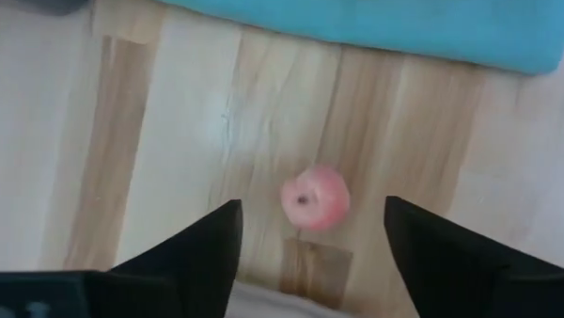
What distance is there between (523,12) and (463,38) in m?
0.029

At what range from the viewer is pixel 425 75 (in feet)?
0.528

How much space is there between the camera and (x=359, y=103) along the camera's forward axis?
16.4cm

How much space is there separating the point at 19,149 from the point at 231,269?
0.166 m

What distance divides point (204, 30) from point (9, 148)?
0.133 metres

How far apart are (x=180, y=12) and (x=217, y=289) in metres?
0.147

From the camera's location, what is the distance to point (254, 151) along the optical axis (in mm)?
169

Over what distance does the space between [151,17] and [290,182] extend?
11.8cm

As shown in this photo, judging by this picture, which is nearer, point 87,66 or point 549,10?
point 549,10

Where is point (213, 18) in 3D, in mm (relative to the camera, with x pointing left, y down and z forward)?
(37, -76, 164)

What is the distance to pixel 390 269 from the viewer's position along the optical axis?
6.75 inches

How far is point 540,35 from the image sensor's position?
0.144 metres

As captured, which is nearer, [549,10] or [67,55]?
[549,10]

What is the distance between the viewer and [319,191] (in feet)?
0.464

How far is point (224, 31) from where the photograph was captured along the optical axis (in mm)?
164

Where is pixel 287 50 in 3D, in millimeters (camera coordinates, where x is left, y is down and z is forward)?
(-3, -58, 163)

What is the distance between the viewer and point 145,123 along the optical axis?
17.1cm

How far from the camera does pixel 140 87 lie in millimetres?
169

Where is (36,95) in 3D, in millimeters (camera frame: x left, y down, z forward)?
(140, -36, 172)

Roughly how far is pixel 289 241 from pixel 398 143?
0.265 ft
